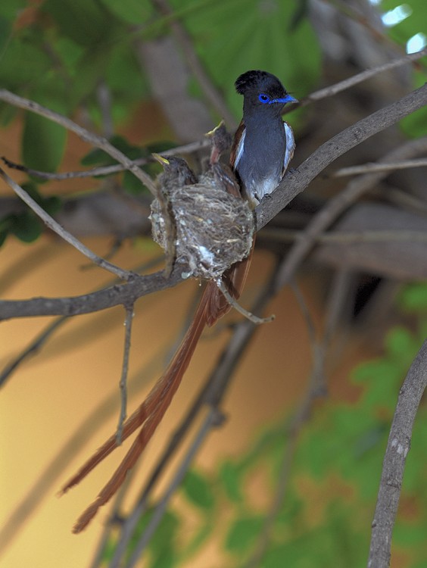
**Is the thin twig at pixel column 125, row 372 further away from the camera than the green leaf at pixel column 42, row 143? (yes/no)**
no

**What's the z-distance of pixel column 394, row 255 from the camera? Report lengths in centimeters.**
about 91.2cm

**Figure out whether pixel column 178, row 84 or pixel column 198, row 256 is nearer the camera.**
pixel column 198, row 256

**how far the green leaf at pixel column 42, row 143 from the thin twig at pixel column 125, row 372
Report lengths in centimeters.**
about 27.6cm

**what is distance of pixel column 228, row 10 to the camera
Report lengths in centimeters.**
about 77.4cm

